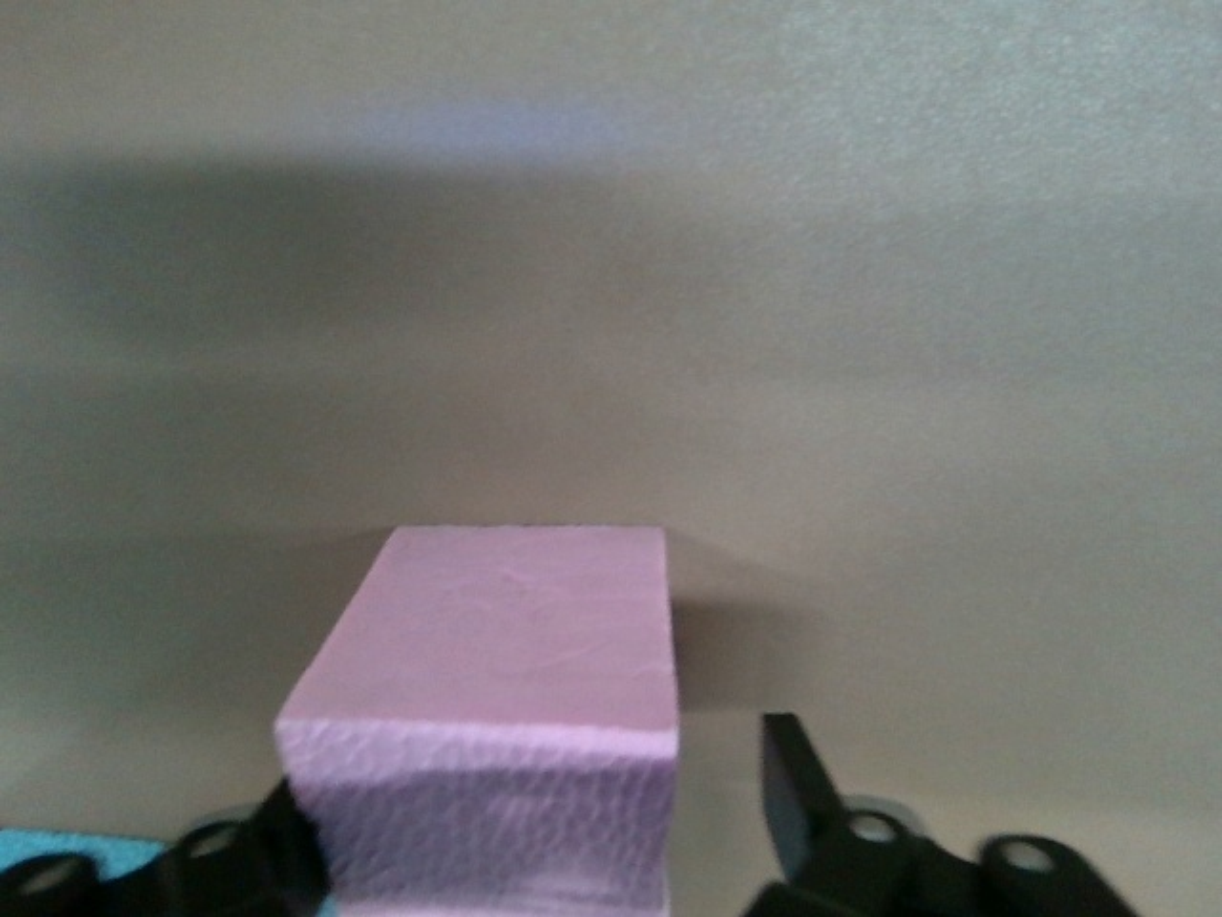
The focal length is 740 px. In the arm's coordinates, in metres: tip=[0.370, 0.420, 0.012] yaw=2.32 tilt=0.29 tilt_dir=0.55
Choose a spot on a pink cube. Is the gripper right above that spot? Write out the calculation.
Pink cube: at (506, 669)
Where the gripper would land: (574, 678)
Offset right in the picture ≈ -0.005 m
Offset up in the picture ≈ 0.042 m
Picture right, in the arm's axes = (cos(yaw), sin(yaw)) = (cos(2.32), sin(2.32)) = (-0.681, 0.732)
Picture up, in the arm's axes = (-sin(yaw), cos(yaw)) = (-0.732, -0.681)
Move = offset right × picture right + offset up × picture up = -0.005 × (-0.681, 0.732) + 0.042 × (-0.732, -0.681) = (-0.027, -0.032) m
Goal = tip + move = (0.370, 0.420) + (-0.027, -0.032) = (0.343, 0.388) m
Distance to move = √((-0.027)² + (-0.032)²) = 0.042 m
Lined up (within 0.02 m)? 0.042 ≥ 0.02, so no
